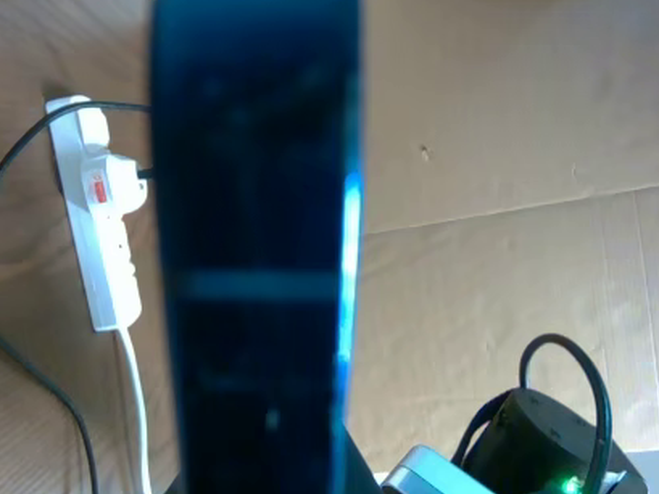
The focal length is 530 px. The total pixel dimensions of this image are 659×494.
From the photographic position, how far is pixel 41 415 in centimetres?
35.6

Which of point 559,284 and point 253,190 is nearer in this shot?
point 253,190

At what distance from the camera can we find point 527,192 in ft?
2.727

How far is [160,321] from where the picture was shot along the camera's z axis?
58.4 centimetres

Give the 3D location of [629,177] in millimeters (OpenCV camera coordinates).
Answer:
(444, -104, 815)

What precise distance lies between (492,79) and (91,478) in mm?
742

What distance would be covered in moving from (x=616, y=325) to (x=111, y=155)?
0.778 meters

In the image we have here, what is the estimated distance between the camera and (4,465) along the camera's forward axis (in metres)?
0.312

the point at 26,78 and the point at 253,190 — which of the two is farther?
the point at 26,78

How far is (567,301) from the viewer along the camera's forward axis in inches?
33.38

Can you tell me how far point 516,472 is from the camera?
249 millimetres

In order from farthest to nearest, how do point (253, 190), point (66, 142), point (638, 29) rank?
1. point (638, 29)
2. point (66, 142)
3. point (253, 190)

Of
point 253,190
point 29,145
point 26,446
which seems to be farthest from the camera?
point 29,145

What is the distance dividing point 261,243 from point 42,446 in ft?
1.276

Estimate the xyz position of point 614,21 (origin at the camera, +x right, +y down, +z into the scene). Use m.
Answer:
(0.412, -0.328, 0.788)

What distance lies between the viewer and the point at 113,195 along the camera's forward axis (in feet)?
1.355

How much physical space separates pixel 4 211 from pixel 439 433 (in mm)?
760

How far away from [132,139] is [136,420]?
12.59 inches

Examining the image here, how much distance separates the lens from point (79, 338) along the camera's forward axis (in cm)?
41.8

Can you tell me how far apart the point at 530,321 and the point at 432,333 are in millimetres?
153

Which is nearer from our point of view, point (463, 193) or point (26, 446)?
point (26, 446)

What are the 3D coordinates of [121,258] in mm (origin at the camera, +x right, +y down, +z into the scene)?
(-191, 10, 465)

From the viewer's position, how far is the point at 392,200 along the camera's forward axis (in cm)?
85.1
